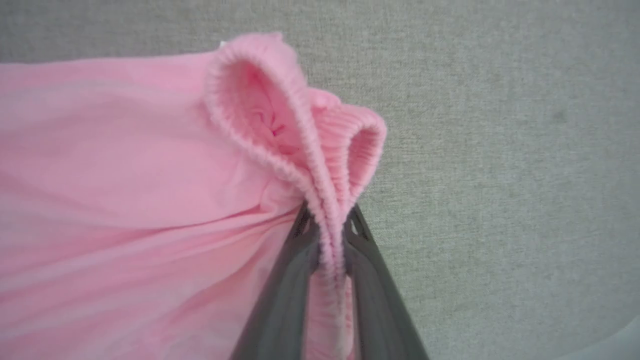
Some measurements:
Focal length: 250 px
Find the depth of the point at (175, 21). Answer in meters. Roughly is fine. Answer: 0.11 meters
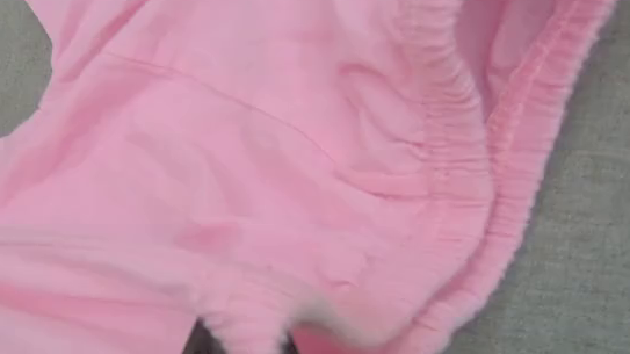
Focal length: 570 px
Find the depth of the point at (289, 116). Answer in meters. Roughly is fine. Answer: 0.20 meters
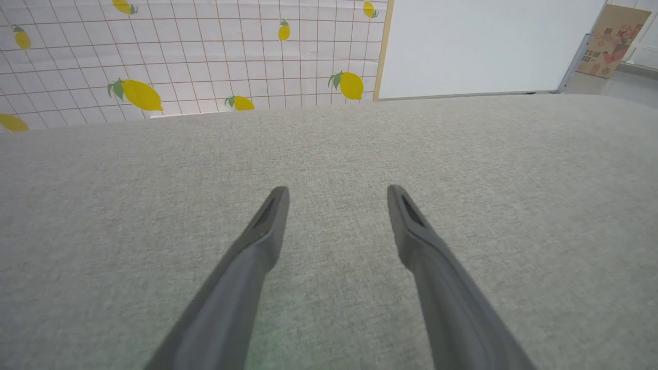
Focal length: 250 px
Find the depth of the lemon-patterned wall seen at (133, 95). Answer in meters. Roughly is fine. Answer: 0.66 meters
